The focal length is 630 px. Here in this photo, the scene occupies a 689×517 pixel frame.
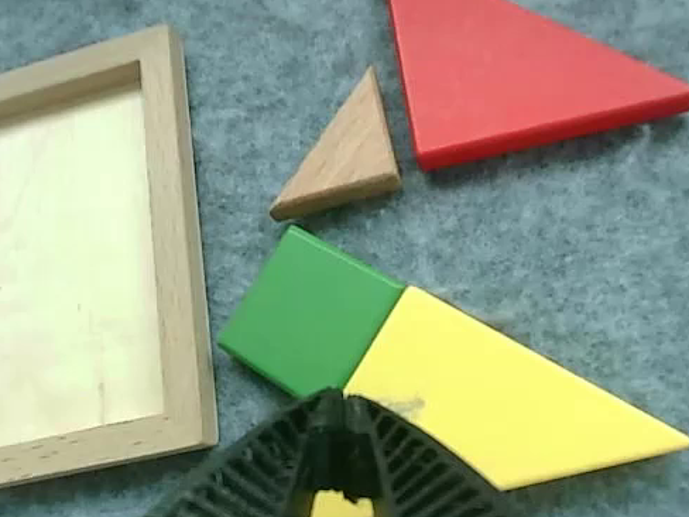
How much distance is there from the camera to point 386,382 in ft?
0.462

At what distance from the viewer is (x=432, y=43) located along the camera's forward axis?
0.544 ft

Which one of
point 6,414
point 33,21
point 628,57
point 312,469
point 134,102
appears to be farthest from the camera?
point 33,21

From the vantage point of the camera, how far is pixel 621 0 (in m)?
0.167

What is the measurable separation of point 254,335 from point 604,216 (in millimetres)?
89

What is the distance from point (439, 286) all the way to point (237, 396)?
0.057 m

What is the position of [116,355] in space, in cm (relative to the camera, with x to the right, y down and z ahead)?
(-5.9, 2.5, 17.0)

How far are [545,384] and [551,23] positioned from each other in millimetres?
91

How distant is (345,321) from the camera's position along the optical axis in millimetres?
149

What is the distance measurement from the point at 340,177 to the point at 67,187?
84mm

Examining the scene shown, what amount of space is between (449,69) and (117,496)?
0.134 meters

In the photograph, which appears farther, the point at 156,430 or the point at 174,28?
the point at 174,28

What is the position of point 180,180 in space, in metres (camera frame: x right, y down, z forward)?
(-0.044, -0.021, 0.174)

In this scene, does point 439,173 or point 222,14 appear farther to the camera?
point 222,14

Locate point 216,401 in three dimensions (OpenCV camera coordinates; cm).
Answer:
(-3.2, 3.6, 16.1)

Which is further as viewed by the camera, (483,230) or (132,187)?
(132,187)

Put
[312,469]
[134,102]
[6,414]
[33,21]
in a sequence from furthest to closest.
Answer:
[33,21]
[134,102]
[6,414]
[312,469]

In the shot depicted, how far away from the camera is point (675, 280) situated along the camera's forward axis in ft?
0.464

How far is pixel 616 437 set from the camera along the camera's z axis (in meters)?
0.125

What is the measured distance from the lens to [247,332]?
0.510 ft

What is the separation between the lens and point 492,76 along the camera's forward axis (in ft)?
0.519

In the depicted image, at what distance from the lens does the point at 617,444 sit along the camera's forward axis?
0.125m

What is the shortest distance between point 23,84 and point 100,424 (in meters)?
0.105
